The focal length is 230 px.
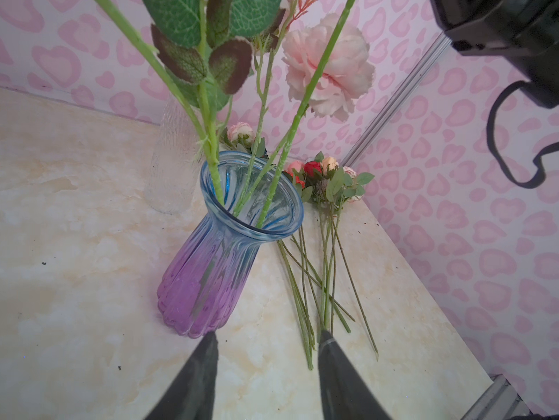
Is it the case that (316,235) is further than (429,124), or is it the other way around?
(429,124)

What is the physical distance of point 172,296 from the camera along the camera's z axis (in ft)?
0.887

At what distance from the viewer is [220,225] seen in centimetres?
19.2

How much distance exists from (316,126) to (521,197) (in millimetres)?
561

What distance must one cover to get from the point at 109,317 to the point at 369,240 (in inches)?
25.45

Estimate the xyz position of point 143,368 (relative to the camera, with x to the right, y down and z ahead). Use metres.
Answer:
(-0.159, 0.171, 0.263)

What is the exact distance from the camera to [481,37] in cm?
12.2

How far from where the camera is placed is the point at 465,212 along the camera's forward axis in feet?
2.292

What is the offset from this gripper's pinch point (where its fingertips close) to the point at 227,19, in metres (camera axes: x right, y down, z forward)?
(-0.018, -0.134, 0.015)

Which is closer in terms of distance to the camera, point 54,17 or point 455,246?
point 54,17

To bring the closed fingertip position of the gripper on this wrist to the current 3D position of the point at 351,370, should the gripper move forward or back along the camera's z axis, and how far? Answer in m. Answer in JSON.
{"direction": "back", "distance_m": 0.021}

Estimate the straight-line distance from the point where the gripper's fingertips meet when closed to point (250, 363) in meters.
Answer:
0.279

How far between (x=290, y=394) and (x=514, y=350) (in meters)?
0.629

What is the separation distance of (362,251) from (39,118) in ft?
2.492

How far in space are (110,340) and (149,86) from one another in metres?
0.498

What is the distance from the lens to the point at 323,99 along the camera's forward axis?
0.591 ft

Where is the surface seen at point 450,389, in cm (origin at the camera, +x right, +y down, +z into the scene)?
(34.4, 33.7, 49.5)

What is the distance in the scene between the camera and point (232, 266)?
23.8 centimetres

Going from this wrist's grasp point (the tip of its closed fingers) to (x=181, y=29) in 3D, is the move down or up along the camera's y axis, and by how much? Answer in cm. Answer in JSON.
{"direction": "up", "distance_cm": 12.0}

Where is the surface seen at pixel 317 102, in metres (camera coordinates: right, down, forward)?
(0.028, -0.077, 0.182)

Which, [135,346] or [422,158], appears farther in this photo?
[422,158]

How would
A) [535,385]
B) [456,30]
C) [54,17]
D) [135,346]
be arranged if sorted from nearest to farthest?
[456,30]
[135,346]
[54,17]
[535,385]

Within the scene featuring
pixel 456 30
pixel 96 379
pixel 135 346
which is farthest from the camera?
pixel 135 346

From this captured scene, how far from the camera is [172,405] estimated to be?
5.9 cm

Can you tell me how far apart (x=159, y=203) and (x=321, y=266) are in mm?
353

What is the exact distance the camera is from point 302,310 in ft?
1.398

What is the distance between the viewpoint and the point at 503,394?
56.9 cm
